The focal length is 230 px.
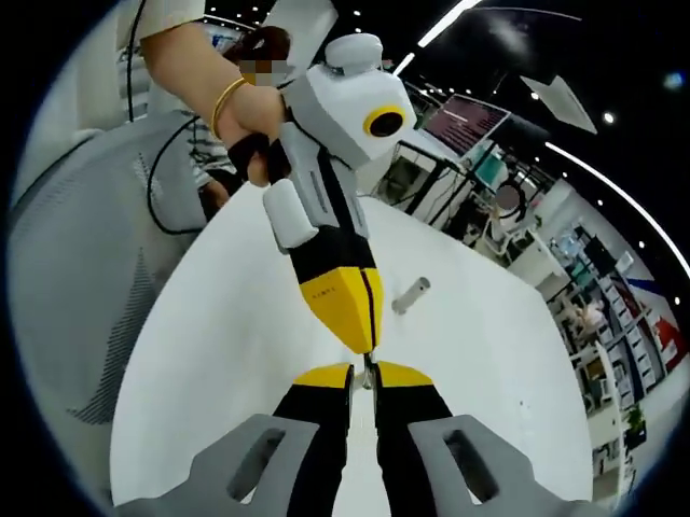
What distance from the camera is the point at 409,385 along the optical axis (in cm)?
8.1

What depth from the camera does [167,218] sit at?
208mm

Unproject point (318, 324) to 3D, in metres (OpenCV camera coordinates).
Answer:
(-0.043, 0.070, 0.251)

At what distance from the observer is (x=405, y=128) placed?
0.131 metres

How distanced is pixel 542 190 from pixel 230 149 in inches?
256.17

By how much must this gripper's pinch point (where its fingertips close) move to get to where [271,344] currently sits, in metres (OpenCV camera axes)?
(-0.090, 0.020, 0.083)

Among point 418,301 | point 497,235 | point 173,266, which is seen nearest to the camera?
point 173,266

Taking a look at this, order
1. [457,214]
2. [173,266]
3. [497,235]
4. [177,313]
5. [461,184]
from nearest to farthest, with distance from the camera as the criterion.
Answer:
1. [177,313]
2. [173,266]
3. [461,184]
4. [497,235]
5. [457,214]

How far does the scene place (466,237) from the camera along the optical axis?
87.10 inches

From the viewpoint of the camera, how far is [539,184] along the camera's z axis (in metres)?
4.191

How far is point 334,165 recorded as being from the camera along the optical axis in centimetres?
14.5

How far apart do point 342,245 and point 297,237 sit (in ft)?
0.075

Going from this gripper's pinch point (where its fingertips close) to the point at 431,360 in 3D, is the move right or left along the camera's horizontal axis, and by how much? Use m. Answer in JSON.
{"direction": "right", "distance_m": 0.100}

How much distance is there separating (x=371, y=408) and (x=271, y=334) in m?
0.130

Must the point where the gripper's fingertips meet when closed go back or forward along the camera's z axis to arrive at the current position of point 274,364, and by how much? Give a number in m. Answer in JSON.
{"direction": "forward", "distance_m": 0.071}

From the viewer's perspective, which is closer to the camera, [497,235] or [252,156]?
[252,156]

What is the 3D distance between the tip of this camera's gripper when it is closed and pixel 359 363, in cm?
12.4

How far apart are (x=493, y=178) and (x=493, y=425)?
1815 mm

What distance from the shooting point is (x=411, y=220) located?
0.571 m

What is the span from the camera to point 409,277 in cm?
39.5

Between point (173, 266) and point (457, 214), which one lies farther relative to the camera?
point (457, 214)

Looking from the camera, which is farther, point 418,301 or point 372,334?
point 418,301

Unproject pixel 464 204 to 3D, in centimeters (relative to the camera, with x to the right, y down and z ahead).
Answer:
(108.0, -59.3, 206.9)

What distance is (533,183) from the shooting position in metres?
4.276

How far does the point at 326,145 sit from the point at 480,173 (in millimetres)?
1879

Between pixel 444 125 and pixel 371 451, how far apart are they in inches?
34.27

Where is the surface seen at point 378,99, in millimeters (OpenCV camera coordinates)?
(12, -89, 101)
